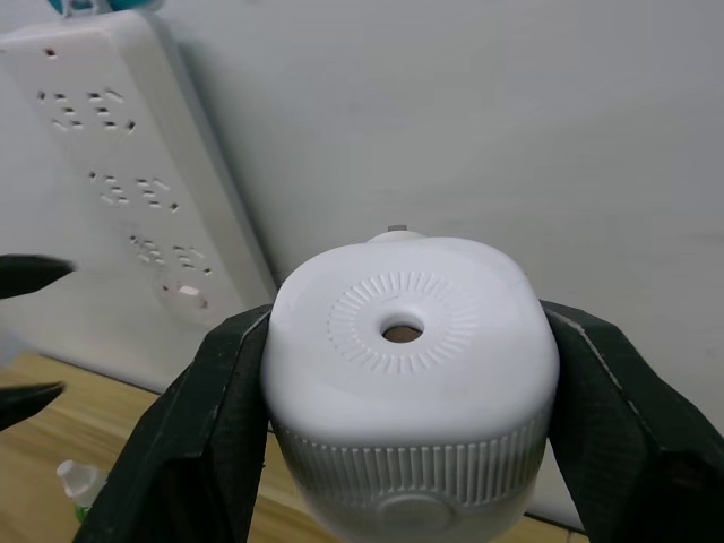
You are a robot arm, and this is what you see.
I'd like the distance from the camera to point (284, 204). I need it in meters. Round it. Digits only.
0.23
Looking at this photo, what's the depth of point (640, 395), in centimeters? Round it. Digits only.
6
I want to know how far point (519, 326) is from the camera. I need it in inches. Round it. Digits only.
3
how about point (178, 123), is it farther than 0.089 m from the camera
yes
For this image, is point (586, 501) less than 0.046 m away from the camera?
no
